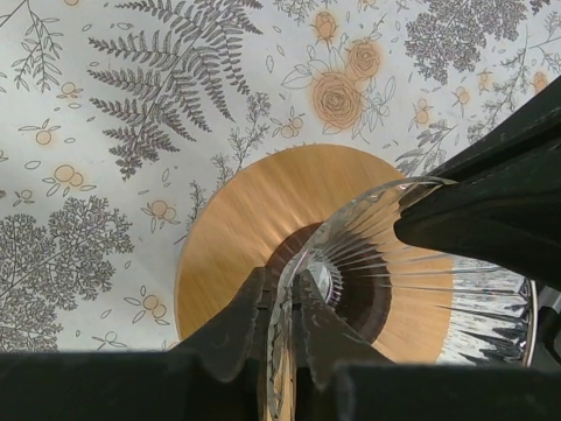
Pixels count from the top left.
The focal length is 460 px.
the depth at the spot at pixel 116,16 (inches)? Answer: roughly 11.5 inches
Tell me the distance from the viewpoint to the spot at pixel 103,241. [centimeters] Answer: roughly 28.5 centimeters
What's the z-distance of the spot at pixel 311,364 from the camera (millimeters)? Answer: roughly 72 millimeters
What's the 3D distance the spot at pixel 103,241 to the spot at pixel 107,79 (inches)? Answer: roughly 4.0 inches
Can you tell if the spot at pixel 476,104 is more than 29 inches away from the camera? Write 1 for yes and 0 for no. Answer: 0
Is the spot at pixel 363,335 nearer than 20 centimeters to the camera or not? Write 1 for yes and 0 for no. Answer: 1
